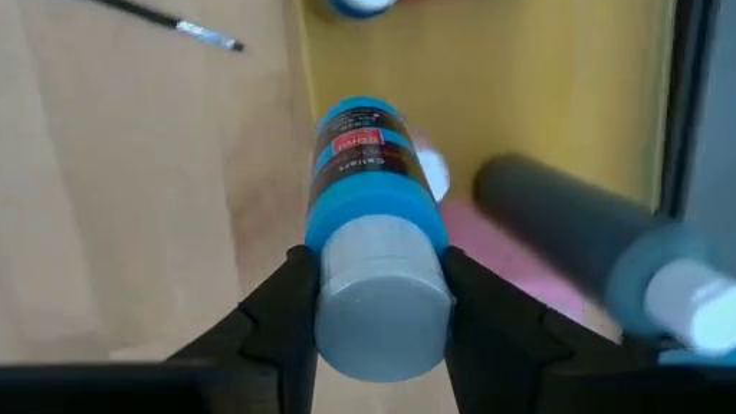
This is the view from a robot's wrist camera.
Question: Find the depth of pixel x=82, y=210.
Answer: 27.2 centimeters.

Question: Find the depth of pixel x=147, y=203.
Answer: 27.8 centimeters.

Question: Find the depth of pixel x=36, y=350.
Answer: 29.5 centimeters.

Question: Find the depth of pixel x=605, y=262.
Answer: 20.2 centimeters.

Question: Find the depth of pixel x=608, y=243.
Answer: 20.6 centimeters.

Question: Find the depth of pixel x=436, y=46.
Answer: 28.3 centimeters.

